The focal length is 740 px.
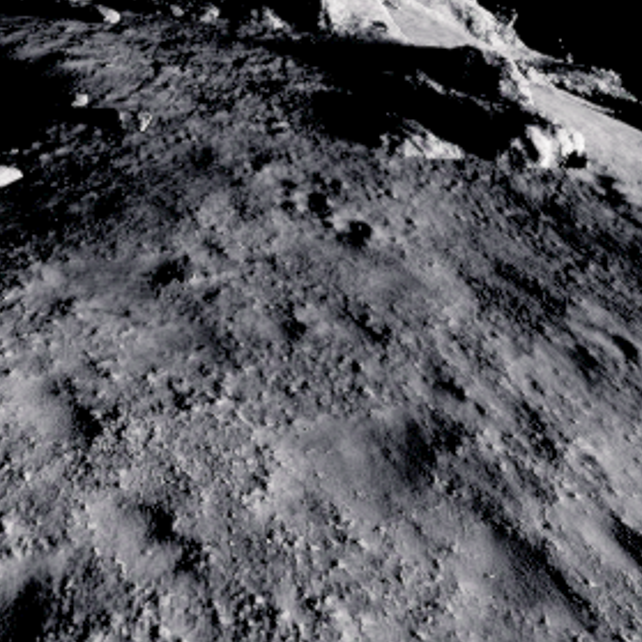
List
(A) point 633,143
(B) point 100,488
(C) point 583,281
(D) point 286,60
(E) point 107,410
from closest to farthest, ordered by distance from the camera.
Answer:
1. (B) point 100,488
2. (E) point 107,410
3. (C) point 583,281
4. (D) point 286,60
5. (A) point 633,143

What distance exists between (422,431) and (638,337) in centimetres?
562

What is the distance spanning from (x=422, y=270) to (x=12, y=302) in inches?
254

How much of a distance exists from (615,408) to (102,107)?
39.9 ft

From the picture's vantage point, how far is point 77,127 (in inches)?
567

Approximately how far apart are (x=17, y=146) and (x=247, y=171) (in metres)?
4.32

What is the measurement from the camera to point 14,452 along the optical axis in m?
5.54

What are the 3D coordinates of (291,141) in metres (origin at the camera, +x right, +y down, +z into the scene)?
(-0.76, -4.11, 16.83)

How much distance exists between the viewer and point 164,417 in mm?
6567

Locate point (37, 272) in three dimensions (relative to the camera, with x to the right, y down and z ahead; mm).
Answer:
(-3524, -609, 8746)

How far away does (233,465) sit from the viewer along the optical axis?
6195 millimetres

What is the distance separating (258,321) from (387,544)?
376cm

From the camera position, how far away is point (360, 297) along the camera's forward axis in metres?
10.3

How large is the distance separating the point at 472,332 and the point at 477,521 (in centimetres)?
407

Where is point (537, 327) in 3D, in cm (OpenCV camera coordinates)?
(300, 9, 1094)

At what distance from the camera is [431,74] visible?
25.1 meters

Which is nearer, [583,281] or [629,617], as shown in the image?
[629,617]

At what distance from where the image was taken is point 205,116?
670 inches

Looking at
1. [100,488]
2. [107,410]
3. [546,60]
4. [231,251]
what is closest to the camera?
[100,488]

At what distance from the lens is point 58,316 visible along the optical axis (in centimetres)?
780

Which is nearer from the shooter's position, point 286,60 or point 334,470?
point 334,470

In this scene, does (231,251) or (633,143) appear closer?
(231,251)

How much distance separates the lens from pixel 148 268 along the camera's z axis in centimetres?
950
